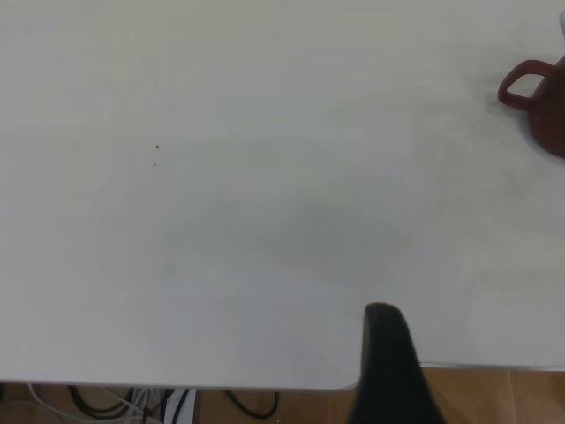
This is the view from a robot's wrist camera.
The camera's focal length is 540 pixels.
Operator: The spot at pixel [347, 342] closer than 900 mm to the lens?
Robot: yes
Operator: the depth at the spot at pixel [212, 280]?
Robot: 503 mm
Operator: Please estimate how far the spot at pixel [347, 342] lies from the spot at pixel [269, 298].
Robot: 80 mm
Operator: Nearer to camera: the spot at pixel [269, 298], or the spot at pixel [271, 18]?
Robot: the spot at pixel [269, 298]
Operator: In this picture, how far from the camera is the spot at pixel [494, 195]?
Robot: 537 mm
